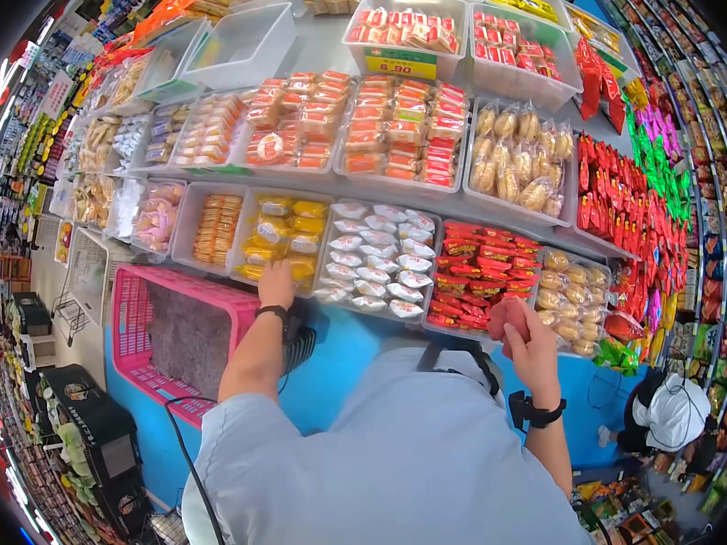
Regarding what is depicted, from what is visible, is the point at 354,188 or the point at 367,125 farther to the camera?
the point at 354,188

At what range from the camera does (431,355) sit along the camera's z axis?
559 mm

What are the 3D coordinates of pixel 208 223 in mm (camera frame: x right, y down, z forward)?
(-595, -188, 946)

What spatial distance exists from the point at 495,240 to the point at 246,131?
0.743 metres

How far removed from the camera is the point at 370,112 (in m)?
0.588

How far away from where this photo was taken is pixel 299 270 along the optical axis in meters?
0.770

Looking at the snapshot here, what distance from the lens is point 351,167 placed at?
60.2 centimetres

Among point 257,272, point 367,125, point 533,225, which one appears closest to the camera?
point 367,125

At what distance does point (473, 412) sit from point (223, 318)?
78.6 cm

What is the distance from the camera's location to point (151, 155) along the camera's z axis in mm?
799

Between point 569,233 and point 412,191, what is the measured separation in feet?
1.635

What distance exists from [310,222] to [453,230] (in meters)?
0.410

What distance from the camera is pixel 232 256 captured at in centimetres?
80.8

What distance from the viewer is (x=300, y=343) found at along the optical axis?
1.072 meters

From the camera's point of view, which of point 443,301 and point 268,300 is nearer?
point 268,300

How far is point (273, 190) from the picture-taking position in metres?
0.818

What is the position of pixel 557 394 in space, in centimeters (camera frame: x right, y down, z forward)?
(32.0, 20.1, 34.7)

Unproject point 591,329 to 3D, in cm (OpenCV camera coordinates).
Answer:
(68.0, 16.7, 61.5)

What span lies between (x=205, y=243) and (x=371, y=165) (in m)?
0.716

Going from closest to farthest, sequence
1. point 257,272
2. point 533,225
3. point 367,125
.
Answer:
1. point 367,125
2. point 533,225
3. point 257,272

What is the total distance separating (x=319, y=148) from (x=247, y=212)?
0.321 m

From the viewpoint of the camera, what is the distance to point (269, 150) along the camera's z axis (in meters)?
0.651

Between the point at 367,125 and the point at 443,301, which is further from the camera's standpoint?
the point at 443,301
